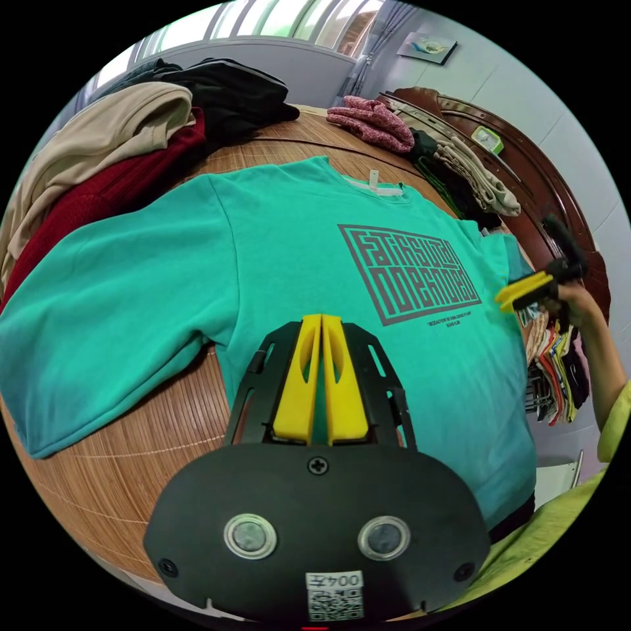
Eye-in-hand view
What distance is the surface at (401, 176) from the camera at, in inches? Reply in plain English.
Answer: It's roughly 17.1 inches from the lens.
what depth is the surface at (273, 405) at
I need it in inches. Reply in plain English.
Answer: I'd estimate 2.7 inches.
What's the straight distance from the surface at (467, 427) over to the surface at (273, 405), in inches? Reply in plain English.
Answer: Straight line: 10.0 inches.
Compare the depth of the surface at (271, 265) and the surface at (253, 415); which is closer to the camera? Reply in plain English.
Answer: The nearer one is the surface at (253, 415).
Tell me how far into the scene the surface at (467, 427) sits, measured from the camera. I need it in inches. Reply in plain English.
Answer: Maybe 6.6 inches.
